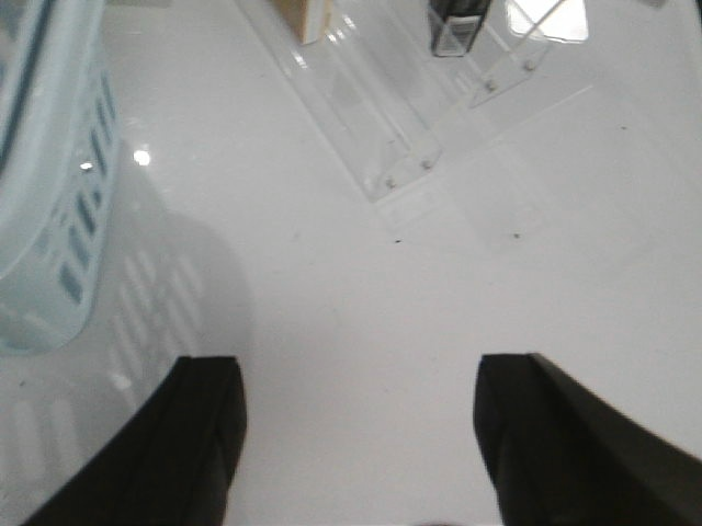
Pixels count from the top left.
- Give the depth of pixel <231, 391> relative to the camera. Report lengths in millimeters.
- around 105 millimeters
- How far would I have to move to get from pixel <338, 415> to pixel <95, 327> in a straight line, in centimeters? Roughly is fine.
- around 16 centimeters
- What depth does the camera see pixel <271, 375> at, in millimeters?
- around 333 millimeters
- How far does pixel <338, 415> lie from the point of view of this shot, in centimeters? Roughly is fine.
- around 33 centimeters
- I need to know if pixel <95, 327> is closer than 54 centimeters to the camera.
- yes
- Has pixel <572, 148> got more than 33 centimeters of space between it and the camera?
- yes
